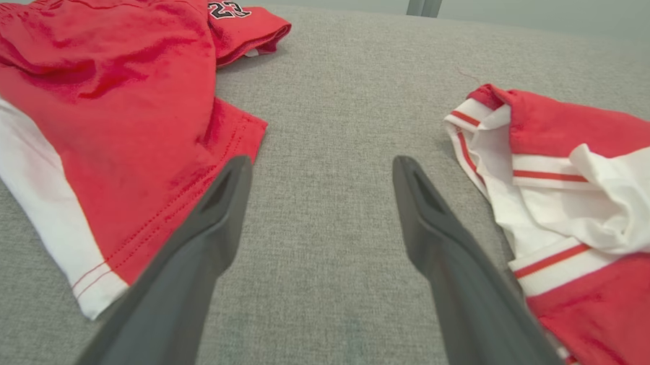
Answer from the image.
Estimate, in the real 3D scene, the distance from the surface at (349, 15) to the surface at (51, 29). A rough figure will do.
29cm
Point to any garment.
(643, 203)
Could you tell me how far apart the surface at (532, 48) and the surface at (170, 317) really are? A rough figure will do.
41cm
